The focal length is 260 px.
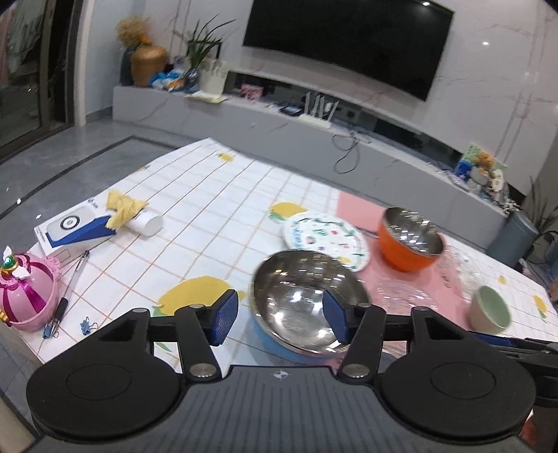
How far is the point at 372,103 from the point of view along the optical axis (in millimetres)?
1441

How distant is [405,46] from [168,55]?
1.669 metres

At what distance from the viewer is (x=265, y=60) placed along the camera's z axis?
1456 millimetres

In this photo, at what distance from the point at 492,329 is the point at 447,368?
0.404 meters

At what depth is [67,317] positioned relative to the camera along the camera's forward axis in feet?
0.695

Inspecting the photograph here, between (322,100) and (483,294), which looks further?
(322,100)

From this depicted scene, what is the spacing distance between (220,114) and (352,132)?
2.735 feet

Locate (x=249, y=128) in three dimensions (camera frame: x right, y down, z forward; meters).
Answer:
(-0.186, -0.642, 1.506)

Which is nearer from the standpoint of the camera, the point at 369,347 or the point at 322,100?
the point at 369,347

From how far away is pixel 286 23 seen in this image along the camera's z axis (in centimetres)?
119.7

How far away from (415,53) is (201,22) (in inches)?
56.80

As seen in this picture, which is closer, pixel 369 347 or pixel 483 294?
pixel 369 347

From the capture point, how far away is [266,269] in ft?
0.864

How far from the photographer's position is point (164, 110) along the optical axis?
1566mm

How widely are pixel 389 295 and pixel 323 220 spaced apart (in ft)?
0.590

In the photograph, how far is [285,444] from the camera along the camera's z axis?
37 mm

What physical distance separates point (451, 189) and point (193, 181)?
151.3 centimetres

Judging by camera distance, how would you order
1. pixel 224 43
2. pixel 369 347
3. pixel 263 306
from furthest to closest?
pixel 224 43, pixel 263 306, pixel 369 347

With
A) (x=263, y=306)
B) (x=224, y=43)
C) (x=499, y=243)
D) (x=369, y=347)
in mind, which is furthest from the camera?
(x=224, y=43)

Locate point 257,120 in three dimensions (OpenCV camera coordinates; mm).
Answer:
(-134, -681, 1466)

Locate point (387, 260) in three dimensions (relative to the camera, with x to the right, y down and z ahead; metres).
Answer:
(0.190, 0.048, 0.428)

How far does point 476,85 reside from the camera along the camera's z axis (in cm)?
111.2

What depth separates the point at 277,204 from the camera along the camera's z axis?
483 mm
